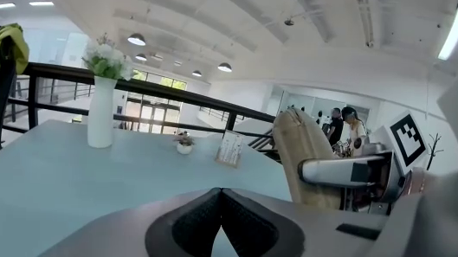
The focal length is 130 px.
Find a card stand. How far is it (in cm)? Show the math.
Position in the image: (229, 149)
Opposite edges: (220, 144), (241, 152)
Span in pixels = √((241 − 220)² + (152 − 144)²) = 22 px
Actual span ≈ 9.7 cm
Distance from the camera = focal length × actual span / span in pixels = 130 × 9.7 / 22 = 57.3 cm
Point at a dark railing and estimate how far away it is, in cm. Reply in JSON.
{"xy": [160, 90], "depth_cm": 70.9}
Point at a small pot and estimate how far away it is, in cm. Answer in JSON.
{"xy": [184, 149], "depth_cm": 50.9}
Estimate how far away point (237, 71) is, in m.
5.47
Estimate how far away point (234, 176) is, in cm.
46.1
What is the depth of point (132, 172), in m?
0.31
